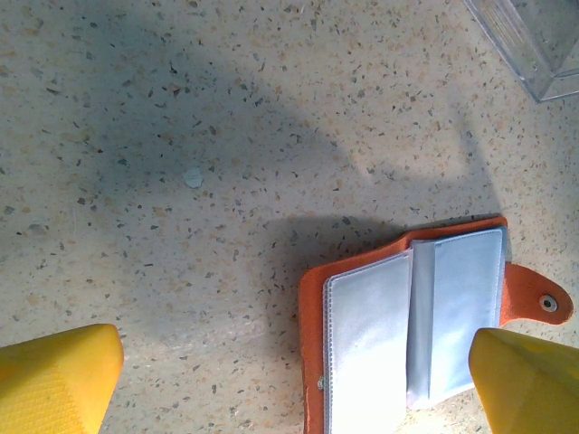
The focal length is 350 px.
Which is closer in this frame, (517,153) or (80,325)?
(80,325)

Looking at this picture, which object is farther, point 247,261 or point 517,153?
point 517,153

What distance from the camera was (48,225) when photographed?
12.3 cm

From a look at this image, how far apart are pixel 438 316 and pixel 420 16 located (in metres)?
0.15

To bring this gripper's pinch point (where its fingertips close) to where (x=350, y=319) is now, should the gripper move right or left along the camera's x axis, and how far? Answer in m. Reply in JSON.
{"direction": "right", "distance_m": 0.024}

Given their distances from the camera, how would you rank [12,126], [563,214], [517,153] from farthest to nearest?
[563,214] > [517,153] > [12,126]

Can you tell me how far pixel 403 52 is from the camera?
0.16m

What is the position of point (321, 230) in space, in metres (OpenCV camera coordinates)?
(0.015, 0.006, 0.163)

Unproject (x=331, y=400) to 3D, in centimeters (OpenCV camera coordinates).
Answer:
(1.7, 7.7, 14.5)

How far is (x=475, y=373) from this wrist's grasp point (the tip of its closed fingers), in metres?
0.05

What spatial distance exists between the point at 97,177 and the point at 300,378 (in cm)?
12.9

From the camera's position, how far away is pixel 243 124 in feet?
0.47

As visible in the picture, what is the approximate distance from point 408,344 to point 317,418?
0.07m

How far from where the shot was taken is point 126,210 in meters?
0.13

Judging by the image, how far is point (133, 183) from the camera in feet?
0.43

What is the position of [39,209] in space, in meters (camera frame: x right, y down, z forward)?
(-0.087, -0.002, 0.121)

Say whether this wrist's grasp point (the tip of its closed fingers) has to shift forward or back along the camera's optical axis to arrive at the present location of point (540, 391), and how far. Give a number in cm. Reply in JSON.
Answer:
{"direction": "back", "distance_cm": 2.4}

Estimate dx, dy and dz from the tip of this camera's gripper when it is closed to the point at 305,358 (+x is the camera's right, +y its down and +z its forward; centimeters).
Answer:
(0.5, 2.3, 4.8)

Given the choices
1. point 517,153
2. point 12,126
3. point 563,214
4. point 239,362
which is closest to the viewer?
point 12,126

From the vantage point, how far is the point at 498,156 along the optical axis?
19.7 cm

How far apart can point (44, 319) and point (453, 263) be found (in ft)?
0.60

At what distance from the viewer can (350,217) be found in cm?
16.8

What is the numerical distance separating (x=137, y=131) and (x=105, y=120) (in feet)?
0.04

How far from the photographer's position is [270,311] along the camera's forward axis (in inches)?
6.34

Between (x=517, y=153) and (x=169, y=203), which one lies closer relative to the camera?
(x=169, y=203)

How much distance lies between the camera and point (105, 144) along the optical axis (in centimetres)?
12.5

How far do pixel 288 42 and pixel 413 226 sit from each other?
108 millimetres
